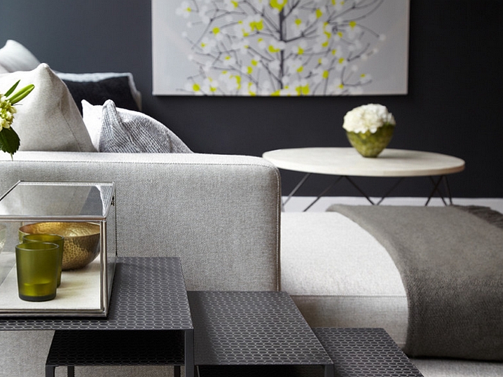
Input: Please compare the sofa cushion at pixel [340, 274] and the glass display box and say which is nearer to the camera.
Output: The glass display box
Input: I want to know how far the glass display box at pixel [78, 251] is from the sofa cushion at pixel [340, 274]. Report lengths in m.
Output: 0.87 m
